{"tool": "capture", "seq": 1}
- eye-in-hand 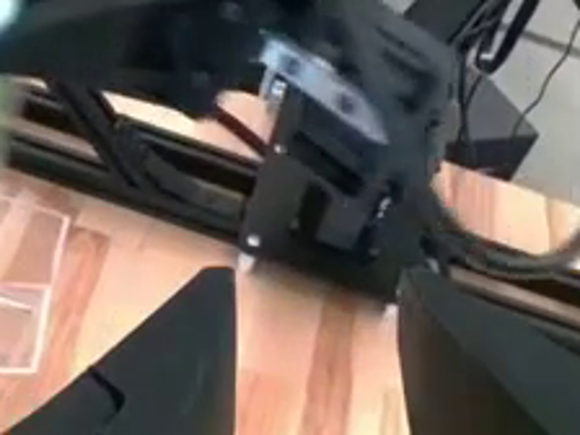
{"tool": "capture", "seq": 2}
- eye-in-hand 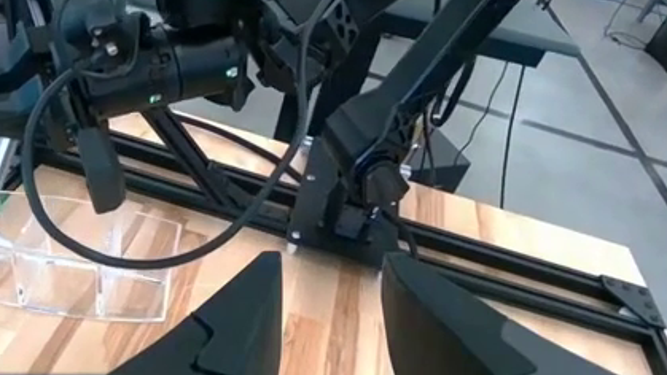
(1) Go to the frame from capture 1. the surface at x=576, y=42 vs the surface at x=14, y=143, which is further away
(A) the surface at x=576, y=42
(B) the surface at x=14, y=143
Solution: A
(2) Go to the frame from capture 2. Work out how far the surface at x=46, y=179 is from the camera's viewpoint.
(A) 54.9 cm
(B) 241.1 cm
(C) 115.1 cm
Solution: A
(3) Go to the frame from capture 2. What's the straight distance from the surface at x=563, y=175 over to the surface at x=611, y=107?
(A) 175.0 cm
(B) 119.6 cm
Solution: B
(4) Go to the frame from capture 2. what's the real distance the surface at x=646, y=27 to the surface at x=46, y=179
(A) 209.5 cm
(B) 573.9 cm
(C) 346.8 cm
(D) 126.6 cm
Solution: B
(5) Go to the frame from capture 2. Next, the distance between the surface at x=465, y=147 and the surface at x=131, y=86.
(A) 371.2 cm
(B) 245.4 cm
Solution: B
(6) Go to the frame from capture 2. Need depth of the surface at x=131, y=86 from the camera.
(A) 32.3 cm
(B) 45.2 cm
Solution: A
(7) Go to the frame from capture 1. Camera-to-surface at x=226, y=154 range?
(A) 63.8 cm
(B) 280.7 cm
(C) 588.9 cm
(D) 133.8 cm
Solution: A
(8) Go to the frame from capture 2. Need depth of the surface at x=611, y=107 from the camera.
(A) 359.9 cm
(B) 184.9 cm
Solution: A
